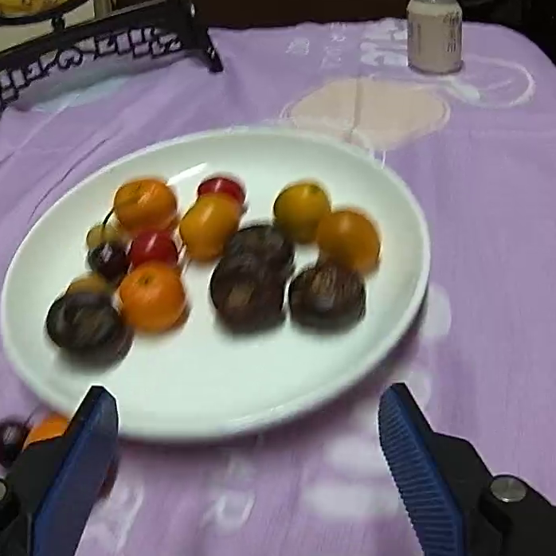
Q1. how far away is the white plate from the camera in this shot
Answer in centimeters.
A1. 24.2cm.

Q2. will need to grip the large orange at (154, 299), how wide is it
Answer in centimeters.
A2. Looks like 3.6cm.

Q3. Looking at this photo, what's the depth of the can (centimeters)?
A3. That's 45.4cm.

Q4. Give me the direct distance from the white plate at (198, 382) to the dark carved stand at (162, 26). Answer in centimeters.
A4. 53.9cm

